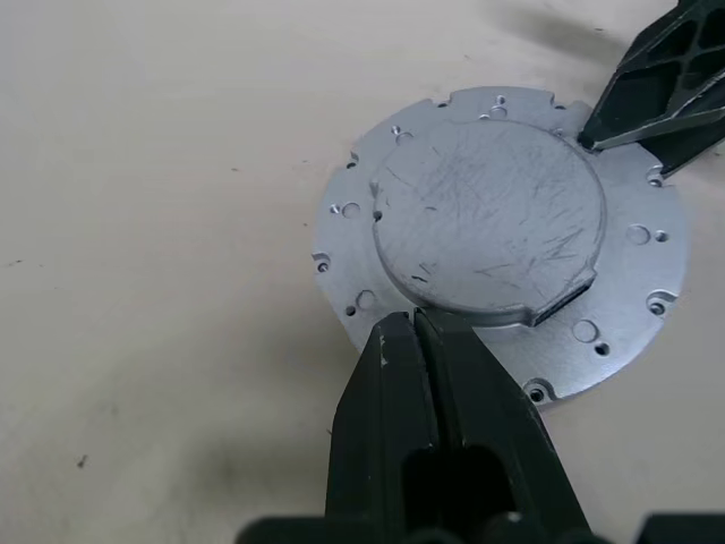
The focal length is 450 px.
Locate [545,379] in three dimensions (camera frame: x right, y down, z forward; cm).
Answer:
(4.1, 2.3, 10.0)

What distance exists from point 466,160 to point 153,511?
0.398ft

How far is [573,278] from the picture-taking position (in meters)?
0.105

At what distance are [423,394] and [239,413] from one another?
72mm

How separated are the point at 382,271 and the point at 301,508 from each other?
6.2 centimetres

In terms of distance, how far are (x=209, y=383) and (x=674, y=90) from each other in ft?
0.509

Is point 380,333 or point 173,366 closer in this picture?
point 380,333

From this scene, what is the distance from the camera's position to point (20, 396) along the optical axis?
4.87 inches

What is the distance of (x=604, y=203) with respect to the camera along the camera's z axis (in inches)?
4.45

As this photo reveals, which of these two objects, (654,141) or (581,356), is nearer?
(581,356)

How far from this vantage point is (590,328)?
0.341 ft

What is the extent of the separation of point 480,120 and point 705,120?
61 millimetres

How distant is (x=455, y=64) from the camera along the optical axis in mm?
197

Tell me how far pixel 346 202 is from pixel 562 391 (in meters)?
0.072

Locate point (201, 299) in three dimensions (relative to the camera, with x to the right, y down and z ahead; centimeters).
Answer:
(-5.1, 0.8, 14.1)

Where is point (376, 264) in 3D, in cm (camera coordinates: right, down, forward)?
(0.4, -0.3, 11.5)

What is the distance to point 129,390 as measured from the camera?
0.126m

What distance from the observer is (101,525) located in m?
0.107

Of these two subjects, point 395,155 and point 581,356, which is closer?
point 581,356

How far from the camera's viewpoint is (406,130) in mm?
135

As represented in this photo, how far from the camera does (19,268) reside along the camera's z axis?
14.7cm
